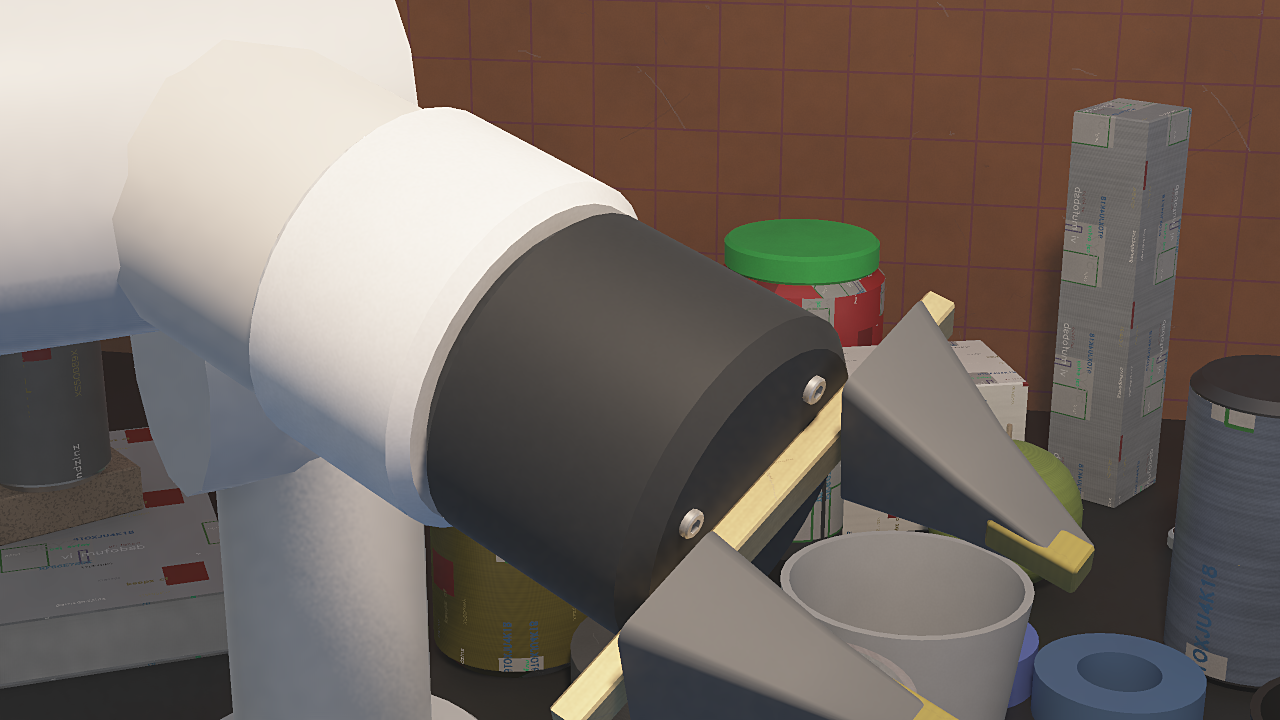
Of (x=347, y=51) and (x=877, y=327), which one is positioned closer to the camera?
(x=347, y=51)

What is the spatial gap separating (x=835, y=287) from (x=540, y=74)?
0.985 ft

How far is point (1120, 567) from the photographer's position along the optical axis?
2.779 feet

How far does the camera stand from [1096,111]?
870 millimetres

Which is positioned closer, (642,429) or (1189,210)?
(642,429)

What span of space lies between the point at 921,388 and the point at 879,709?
5.7cm

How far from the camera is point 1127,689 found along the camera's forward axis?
73.2cm

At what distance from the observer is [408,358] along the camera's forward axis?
0.312 metres

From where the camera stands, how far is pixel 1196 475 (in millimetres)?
727

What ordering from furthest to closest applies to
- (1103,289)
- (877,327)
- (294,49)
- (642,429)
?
1. (877,327)
2. (1103,289)
3. (294,49)
4. (642,429)

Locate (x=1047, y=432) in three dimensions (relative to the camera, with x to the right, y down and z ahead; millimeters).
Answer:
(221, 39, 1010)

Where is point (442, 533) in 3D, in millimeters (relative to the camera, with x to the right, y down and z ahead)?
(-78, 69, 736)

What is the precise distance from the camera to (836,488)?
2.677ft

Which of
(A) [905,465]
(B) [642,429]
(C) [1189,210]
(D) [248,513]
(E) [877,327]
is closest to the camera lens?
(B) [642,429]

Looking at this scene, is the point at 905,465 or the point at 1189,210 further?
the point at 1189,210

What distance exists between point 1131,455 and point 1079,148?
0.155 meters

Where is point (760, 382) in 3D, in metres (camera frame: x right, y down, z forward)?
(0.019, 0.004, 0.299)

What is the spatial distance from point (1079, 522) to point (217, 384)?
43.0cm

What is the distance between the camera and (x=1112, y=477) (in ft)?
2.973

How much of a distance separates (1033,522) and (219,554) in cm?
54.7

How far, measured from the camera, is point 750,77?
1.117m

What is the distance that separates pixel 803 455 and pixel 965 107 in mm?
815

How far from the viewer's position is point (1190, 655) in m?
0.745
